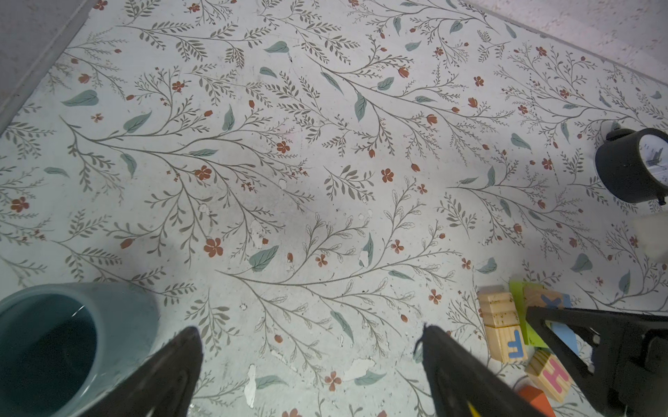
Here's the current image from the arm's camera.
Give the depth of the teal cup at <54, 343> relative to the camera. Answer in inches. I'd estimate 7.2 in.
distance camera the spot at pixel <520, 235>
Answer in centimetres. It's roughly 28.9 cm from the lens.
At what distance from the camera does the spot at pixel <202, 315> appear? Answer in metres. Roughly 0.220 m from the viewpoint.
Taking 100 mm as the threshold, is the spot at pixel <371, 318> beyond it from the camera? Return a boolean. True
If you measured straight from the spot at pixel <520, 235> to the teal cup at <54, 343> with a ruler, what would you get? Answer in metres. It's about 0.473 m.
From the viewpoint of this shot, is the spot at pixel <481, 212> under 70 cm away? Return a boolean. True
